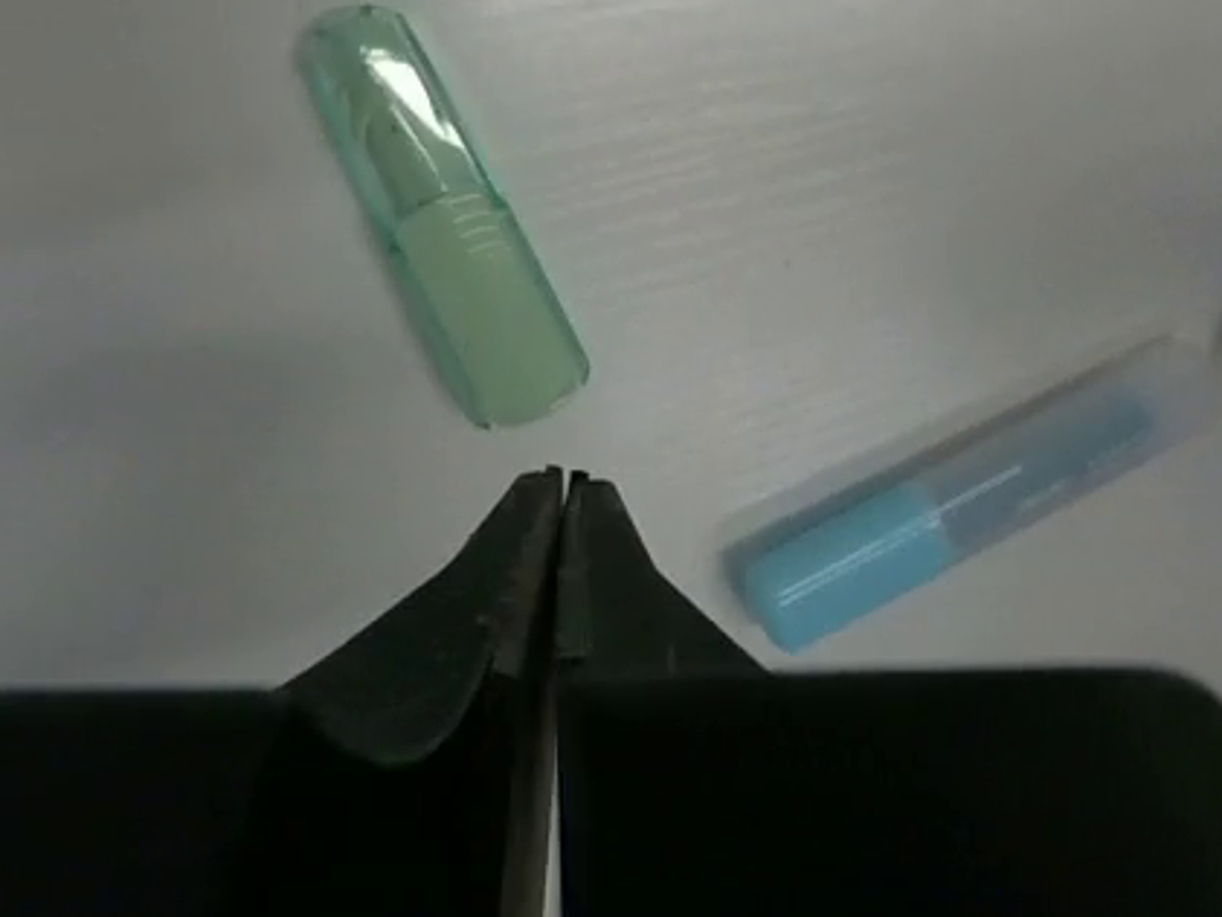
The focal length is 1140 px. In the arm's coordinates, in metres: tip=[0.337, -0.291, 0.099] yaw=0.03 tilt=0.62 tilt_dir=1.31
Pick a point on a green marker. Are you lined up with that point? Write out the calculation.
Green marker: pixel (445, 216)
Going straight down, the gripper lands at: (496, 341)
Error right in the picture ≈ -0.009 m
Error up in the picture ≈ 0.025 m
Picture right, in the arm's axes = (cos(yaw), sin(yaw)) = (cos(0.03), sin(0.03)) = (1.000, 0.030)
Picture up, in the arm's axes = (-sin(yaw), cos(yaw)) = (-0.030, 1.000)
Move = error right × picture right + error up × picture up = -0.009 × (1.000, 0.030) + 0.025 × (-0.030, 1.000) = (-0.010, 0.025) m
Target = tip + move = (0.337, -0.291) + (-0.010, 0.025) = (0.327, -0.266) m
Length of the move = √((-0.010)² + 0.025²) = 0.027 m
Lined up (within 0.02 m)? 0.027 ≥ 0.02, so no
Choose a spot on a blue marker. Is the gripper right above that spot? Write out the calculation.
Blue marker: pixel (953, 500)
Going straight down, the gripper lands at: (496, 341)
Error right in the picture ≈ 0.101 m
Error up in the picture ≈ -0.043 m
Picture right, in the arm's axes = (cos(yaw), sin(yaw)) = (cos(0.03), sin(0.03)) = (1.000, 0.030)
Picture up, in the arm's axes = (-sin(yaw), cos(yaw)) = (-0.030, 1.000)
Move = error right × picture right + error up × picture up = 0.101 × (1.000, 0.030) + (-0.043) × (-0.030, 1.000) = (0.102, -0.040) m
Target = tip + move = (0.337, -0.291) + (0.102, -0.040) = (0.439, -0.331) m
Length of the move = √(0.102² + (-0.040)²) = 0.110 m
Lined up (within 0.02 m)? 0.110 ≥ 0.02, so no
